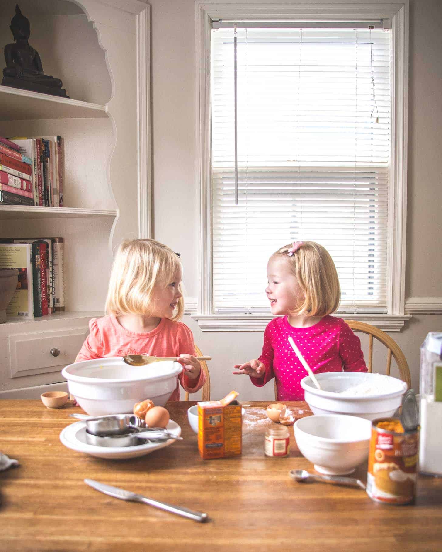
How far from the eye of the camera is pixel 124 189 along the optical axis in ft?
7.23

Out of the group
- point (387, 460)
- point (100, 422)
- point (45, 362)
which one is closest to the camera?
point (387, 460)

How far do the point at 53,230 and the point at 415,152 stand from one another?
185 cm

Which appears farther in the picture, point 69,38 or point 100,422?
point 69,38

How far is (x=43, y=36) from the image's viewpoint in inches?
91.0

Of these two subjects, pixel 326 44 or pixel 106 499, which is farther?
pixel 326 44

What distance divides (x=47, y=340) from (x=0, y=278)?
0.34 meters

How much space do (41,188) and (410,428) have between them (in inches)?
75.5

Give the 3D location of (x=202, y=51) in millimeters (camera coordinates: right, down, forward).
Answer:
(-91, -1081, 2232)

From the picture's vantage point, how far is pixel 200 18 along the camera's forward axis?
7.29ft

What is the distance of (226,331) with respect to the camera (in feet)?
7.54

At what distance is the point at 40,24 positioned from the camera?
2.30 metres

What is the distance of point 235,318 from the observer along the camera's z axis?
7.47 ft

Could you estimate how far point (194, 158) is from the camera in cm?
229

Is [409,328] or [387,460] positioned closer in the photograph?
[387,460]

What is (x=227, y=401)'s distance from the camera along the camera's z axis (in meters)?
0.93

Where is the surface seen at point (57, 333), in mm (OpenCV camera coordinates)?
(-728, 257, 2064)

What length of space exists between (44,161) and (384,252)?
1711 mm

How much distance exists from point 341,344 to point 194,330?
0.86 m

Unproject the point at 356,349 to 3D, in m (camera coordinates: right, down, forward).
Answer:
(0.49, 0.27, 1.67)

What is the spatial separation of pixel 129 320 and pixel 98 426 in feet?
2.25

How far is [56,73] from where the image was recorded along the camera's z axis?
7.64 ft

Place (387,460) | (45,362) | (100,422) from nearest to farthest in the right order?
(387,460)
(100,422)
(45,362)
